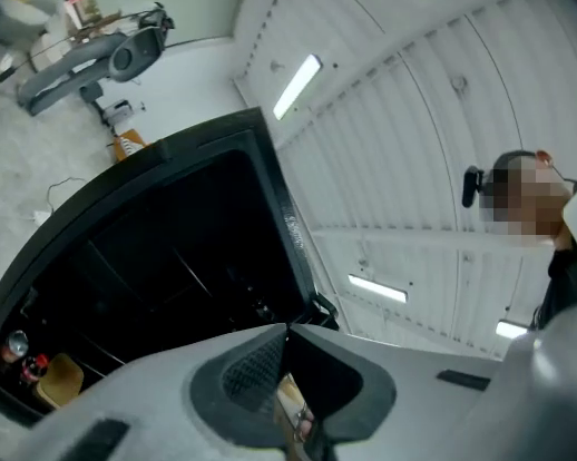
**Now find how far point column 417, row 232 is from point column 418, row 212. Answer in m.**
Around 0.240m.

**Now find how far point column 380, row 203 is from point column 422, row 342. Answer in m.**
Around 2.763m.

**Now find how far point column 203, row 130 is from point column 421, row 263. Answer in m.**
Around 2.586m.

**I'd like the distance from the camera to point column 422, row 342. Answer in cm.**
Around 227.0cm.

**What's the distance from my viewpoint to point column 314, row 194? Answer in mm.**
Around 3202mm.

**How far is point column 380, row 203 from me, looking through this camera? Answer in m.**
Around 2.092m.

